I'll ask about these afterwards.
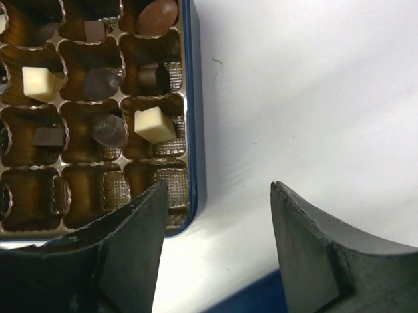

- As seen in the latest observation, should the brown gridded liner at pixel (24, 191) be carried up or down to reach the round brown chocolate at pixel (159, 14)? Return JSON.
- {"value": "up"}
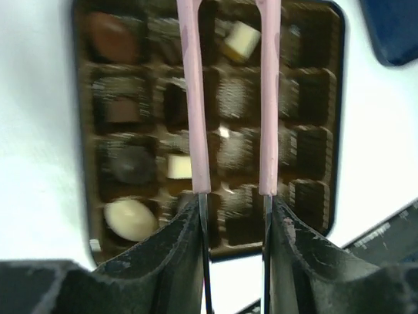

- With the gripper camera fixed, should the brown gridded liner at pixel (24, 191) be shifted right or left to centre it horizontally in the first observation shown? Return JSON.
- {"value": "right"}
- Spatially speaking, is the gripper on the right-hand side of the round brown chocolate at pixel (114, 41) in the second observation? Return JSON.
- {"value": true}
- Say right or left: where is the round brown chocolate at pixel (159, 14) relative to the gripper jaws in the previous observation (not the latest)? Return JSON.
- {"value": "left"}
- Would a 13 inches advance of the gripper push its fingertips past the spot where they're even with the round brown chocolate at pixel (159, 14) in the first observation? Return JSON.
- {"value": true}
